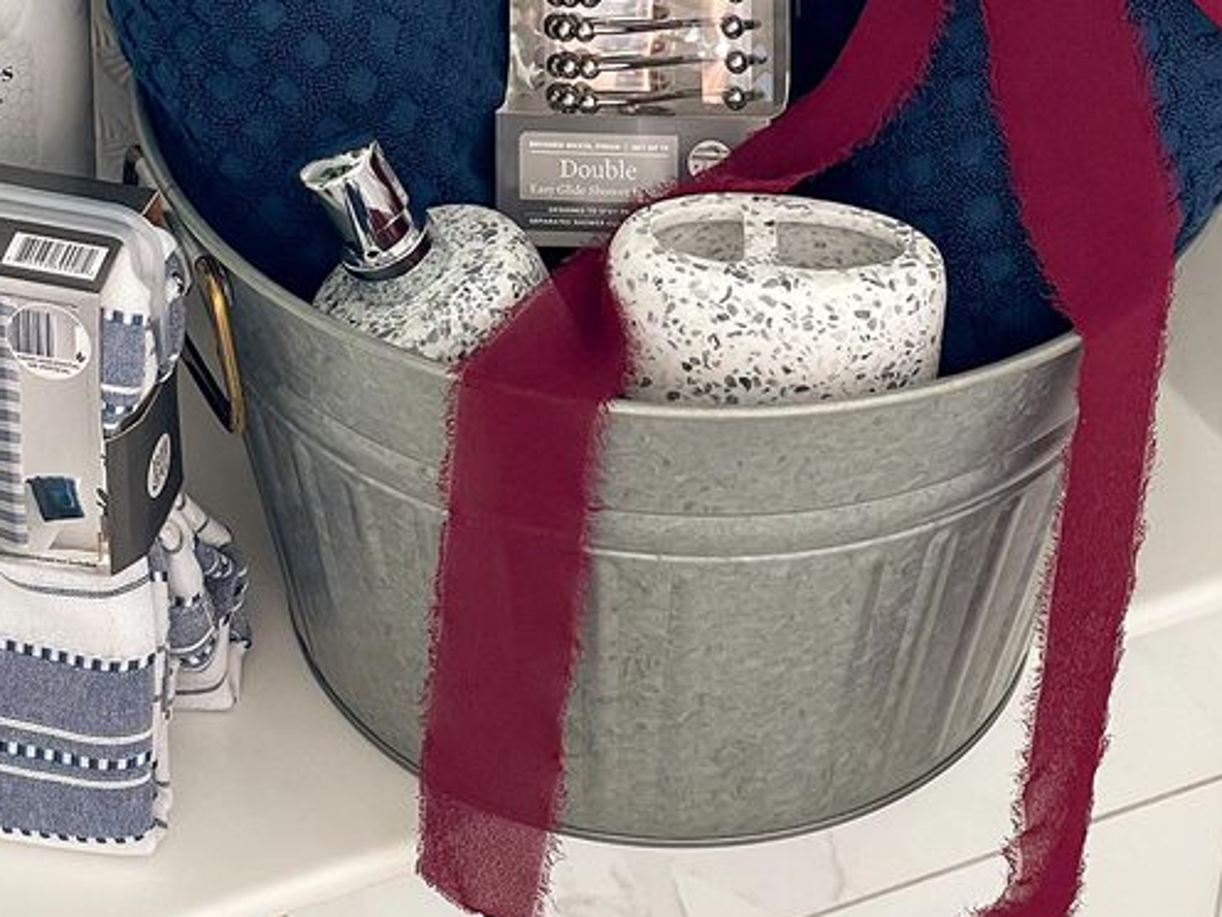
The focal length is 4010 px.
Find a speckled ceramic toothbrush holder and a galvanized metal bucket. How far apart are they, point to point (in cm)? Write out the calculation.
Speckled ceramic toothbrush holder: pixel (774, 301), depth ~ 140.4 cm
Galvanized metal bucket: pixel (700, 568), depth ~ 142.9 cm
Offset in the image plane ~ 10.0 cm
Depth offset = 142.9 - 140.4 = 2.5 cm
Distance = sqrt(offset in the image plane**2 + depth offset**2) = sqrt(10.0**2 + 2.5**2) = 10.3 cm
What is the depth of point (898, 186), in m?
1.489
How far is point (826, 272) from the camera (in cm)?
142.3
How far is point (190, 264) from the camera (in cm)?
151.1
